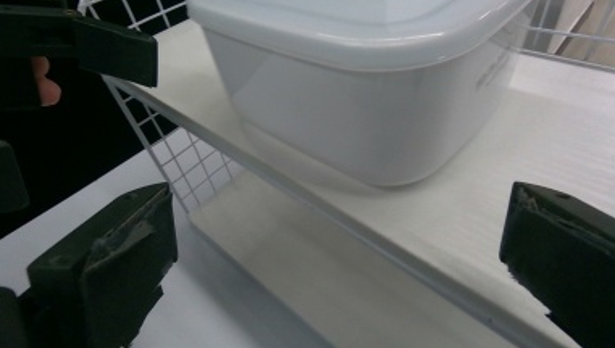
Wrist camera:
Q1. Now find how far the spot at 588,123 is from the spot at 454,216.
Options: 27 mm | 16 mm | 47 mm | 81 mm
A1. 81 mm

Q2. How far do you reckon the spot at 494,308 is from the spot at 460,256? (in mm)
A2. 18 mm

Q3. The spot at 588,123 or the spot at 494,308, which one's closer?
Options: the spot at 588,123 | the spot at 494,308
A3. the spot at 494,308

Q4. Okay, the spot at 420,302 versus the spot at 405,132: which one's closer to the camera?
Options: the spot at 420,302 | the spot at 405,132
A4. the spot at 405,132

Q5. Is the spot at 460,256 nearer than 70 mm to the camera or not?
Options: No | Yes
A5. No

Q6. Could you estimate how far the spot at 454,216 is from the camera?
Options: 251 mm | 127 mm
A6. 127 mm

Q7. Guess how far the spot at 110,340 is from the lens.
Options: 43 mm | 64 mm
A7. 64 mm

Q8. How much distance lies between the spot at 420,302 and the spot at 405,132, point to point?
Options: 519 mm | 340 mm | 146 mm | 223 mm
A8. 223 mm

